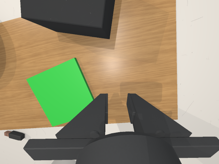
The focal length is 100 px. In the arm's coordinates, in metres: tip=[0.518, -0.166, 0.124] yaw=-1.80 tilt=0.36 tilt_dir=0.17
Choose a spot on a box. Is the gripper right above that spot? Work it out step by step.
Box: at (71, 16)
Going straight down, the gripper lands at: (119, 84)
Gap right in the picture: about -0.046 m
Gap up in the picture: about 0.081 m
Picture right, in the arm's axes = (cos(yaw), sin(yaw)) = (cos(-1.80), sin(-1.80)) = (-0.227, -0.974)
Picture up, in the arm's axes = (-sin(yaw), cos(yaw)) = (0.974, -0.227)
Move = gap right * picture right + gap up * picture up = -0.046 * (-0.227, -0.974) + 0.081 * (0.974, -0.227) = (0.089, 0.026) m
Target = tip + move = (0.518, -0.166) + (0.089, 0.026) = (0.607, -0.140) m
Length of the move = sqrt(0.089^2 + 0.026^2) = 0.093 m
Lined up (within 0.02 m)? 0.093 >= 0.02, so no
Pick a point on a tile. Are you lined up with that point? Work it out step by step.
Tile: at (61, 91)
Going straight down, the gripper lands at: (119, 84)
Gap right in the picture: about -0.099 m
Gap up in the picture: about -0.015 m
Picture right, in the arm's axes = (cos(yaw), sin(yaw)) = (cos(-1.80), sin(-1.80)) = (-0.227, -0.974)
Picture up, in the arm's axes = (-sin(yaw), cos(yaw)) = (0.974, -0.227)
Move = gap right * picture right + gap up * picture up = -0.099 * (-0.227, -0.974) + (-0.015) * (0.974, -0.227) = (0.008, 0.100) m
Target = tip + move = (0.518, -0.166) + (0.008, 0.100) = (0.526, -0.066) m
Length of the move = sqrt(0.008^2 + 0.100^2) = 0.100 m
Lined up (within 0.02 m)? 0.100 >= 0.02, so no
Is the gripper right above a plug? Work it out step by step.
Plug: at (14, 135)
Going straight down, the gripper lands at: (119, 84)
Gap right in the picture: about -0.213 m
Gap up in the picture: about -0.113 m
Picture right, in the arm's axes = (cos(yaw), sin(yaw)) = (cos(-1.80), sin(-1.80)) = (-0.227, -0.974)
Picture up, in the arm's axes = (-sin(yaw), cos(yaw)) = (0.974, -0.227)
Move = gap right * picture right + gap up * picture up = -0.213 * (-0.227, -0.974) + (-0.113) * (0.974, -0.227) = (-0.062, 0.233) m
Target = tip + move = (0.518, -0.166) + (-0.062, 0.233) = (0.456, 0.067) m
Length of the move = sqrt((-0.062)^2 + 0.233^2) = 0.241 m
Lined up (within 0.02 m)? 0.241 >= 0.02, so no
